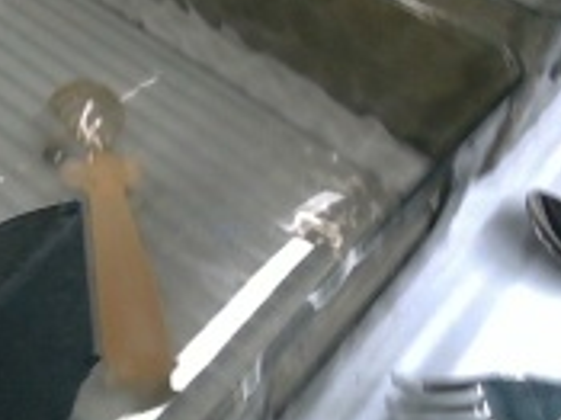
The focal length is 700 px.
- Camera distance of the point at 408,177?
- About 26.5 cm.
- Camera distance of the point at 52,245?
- About 8.6 cm.
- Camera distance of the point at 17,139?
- About 26.0 cm.
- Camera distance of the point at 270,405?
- About 16.1 cm.
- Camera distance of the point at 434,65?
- About 22.7 cm.
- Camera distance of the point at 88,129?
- About 26.6 cm.
